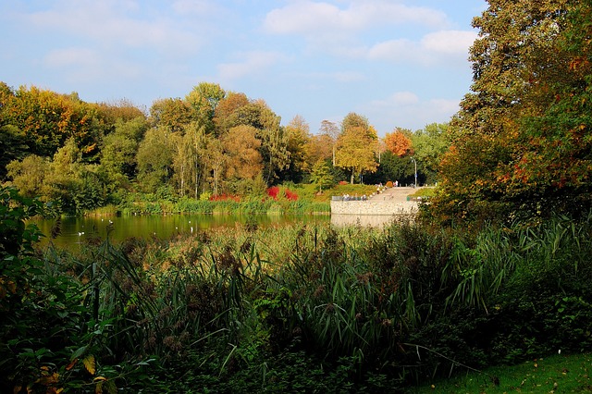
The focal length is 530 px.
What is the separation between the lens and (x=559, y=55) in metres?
10.1

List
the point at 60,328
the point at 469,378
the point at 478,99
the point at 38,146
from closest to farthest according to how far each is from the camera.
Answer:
the point at 60,328 → the point at 469,378 → the point at 478,99 → the point at 38,146

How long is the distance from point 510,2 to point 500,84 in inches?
126

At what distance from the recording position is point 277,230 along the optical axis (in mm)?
12727

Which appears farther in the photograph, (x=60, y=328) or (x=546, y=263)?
(x=546, y=263)

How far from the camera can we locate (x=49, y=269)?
4.20 m

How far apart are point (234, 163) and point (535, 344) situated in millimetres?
37518

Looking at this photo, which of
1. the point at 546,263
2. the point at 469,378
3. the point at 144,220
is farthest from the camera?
the point at 144,220

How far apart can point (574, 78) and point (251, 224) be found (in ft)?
19.6

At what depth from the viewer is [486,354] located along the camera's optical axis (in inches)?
192

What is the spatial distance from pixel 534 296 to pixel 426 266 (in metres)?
1.18

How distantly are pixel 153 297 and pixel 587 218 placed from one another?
588 centimetres

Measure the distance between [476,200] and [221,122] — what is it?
1649 inches

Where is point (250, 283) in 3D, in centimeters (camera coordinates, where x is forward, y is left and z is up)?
(493, 43, -80)

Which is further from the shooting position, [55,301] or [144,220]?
[144,220]

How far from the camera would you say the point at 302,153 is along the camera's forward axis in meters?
50.6

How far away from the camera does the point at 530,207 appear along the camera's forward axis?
31.4 feet

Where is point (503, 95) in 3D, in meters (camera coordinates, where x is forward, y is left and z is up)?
(18.59, -7.27, 3.54)

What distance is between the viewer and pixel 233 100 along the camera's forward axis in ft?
181

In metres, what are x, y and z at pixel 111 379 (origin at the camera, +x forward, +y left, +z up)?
(2.48, 0.86, -0.85)

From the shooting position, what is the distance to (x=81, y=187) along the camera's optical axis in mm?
34094

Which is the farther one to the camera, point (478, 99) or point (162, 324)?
point (478, 99)

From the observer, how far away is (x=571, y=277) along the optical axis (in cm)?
554
